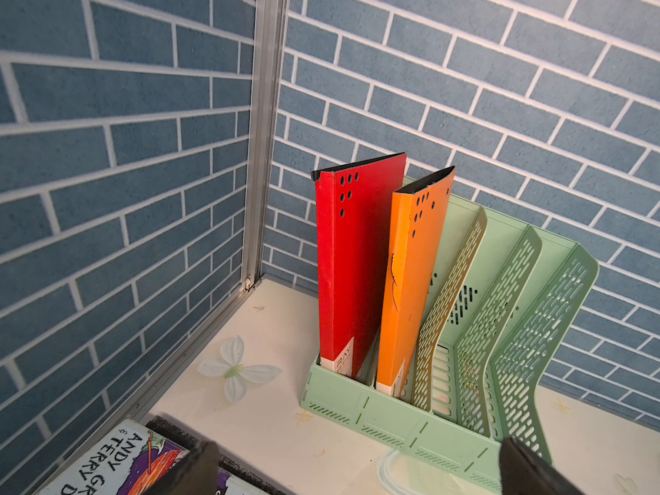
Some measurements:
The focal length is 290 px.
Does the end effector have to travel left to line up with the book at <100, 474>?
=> Yes
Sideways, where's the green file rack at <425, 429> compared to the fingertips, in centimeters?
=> Approximately 8.6 cm to the right.
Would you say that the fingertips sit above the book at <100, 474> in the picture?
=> Yes.
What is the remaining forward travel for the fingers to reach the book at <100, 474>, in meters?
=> Approximately 0.105 m.
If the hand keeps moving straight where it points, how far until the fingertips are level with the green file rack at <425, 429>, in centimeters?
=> Looks like 19.3 cm.
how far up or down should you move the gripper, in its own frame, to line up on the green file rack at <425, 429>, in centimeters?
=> Move the gripper 24.4 cm down.
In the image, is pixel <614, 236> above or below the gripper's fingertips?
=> Pixel <614, 236> appears above the gripper's fingertips in the image.
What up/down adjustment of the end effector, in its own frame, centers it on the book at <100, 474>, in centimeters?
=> Shift 18.8 cm down.
